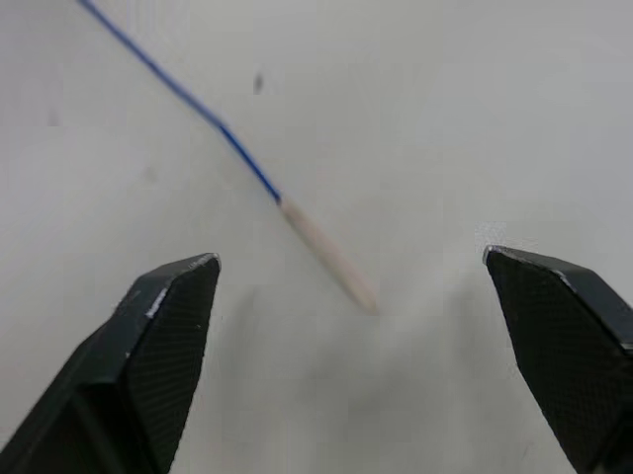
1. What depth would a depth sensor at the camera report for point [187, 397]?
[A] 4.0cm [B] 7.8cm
[B]
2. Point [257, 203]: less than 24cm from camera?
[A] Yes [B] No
[A]
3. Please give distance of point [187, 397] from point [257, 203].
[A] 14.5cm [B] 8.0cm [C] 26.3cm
[B]
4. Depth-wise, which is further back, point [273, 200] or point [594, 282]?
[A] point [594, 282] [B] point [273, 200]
[B]
